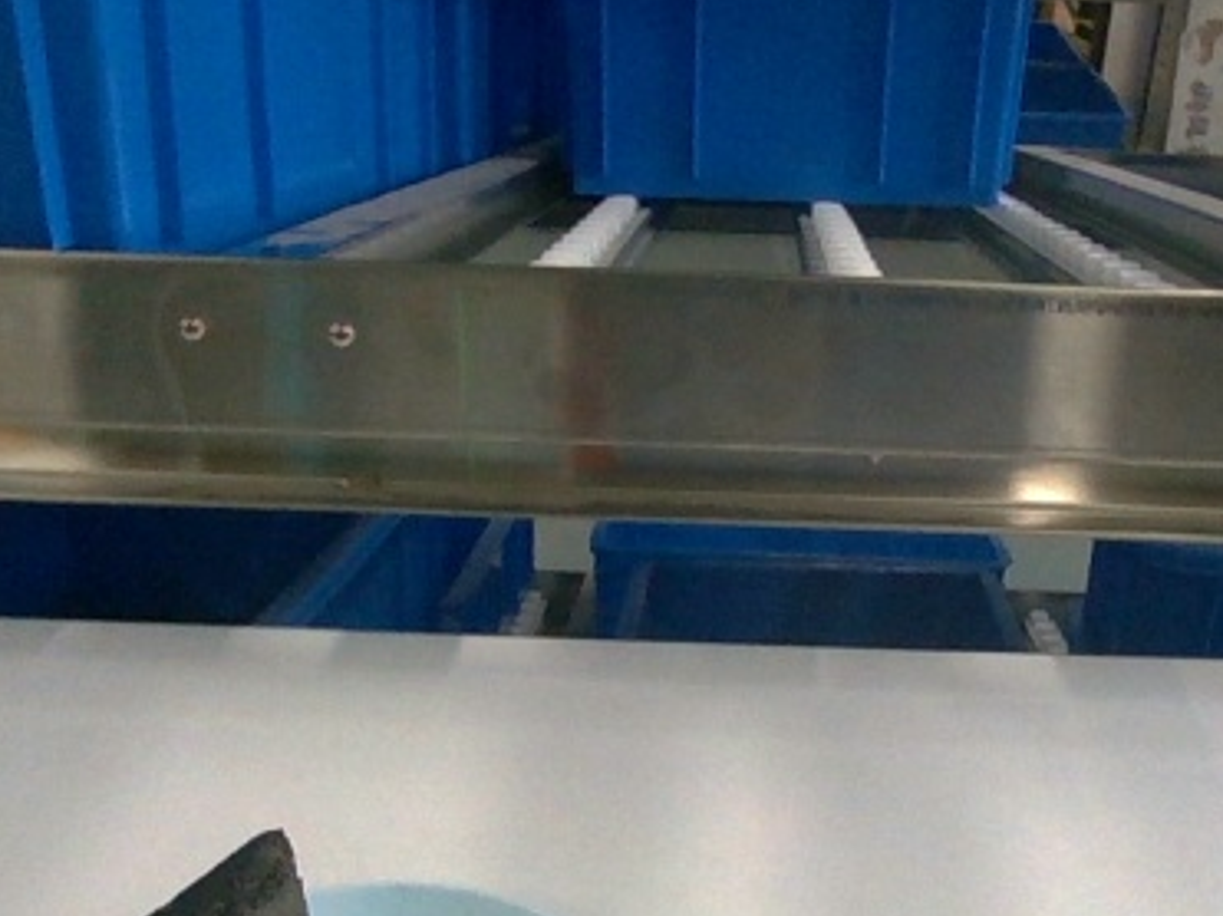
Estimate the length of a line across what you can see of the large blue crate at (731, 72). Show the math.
Real size ≈ 32.4 cm
Edges: (569, 70), (1021, 78)
Size in pixels = sqrt((1021 - 569)^2 + (78 - 70)^2) = 452 px
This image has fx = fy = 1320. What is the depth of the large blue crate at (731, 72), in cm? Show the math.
Depth = focal length * real size / size in pixels = 1320 * 32.4 / 452 = 94.6 cm
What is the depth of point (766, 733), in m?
0.55
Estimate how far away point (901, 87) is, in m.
0.95
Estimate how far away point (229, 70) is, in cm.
57.5
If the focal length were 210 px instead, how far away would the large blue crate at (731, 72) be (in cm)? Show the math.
Depth = focal length * real size / size in pixels = 210 * 32.4 / 452 = 15.1 cm
